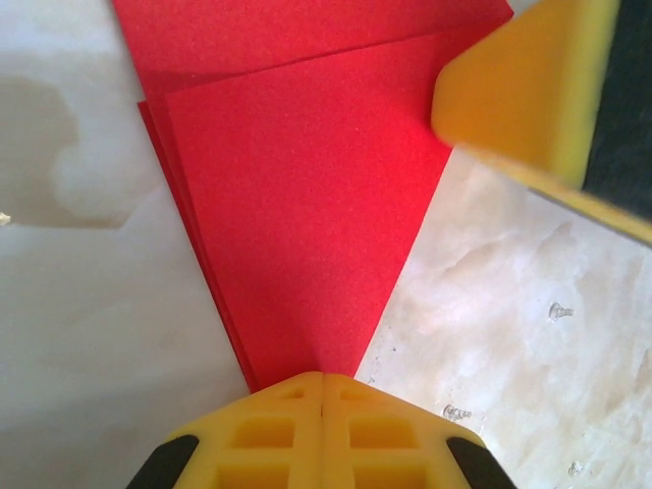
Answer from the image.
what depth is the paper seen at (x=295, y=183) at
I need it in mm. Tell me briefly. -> Close to 84 millimeters.
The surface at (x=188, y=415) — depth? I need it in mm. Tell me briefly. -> Maybe 82 millimeters.
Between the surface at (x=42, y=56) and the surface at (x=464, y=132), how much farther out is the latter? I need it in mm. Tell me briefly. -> 21 millimeters, approximately.
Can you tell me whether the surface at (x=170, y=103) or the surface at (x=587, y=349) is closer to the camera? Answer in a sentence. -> The surface at (x=170, y=103) is in front.
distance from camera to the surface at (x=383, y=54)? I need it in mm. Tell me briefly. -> 89 millimeters or so.
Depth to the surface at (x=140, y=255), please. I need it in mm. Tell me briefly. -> Roughly 73 millimeters from the viewpoint.
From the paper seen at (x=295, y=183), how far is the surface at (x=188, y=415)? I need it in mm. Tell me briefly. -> Approximately 53 millimeters.
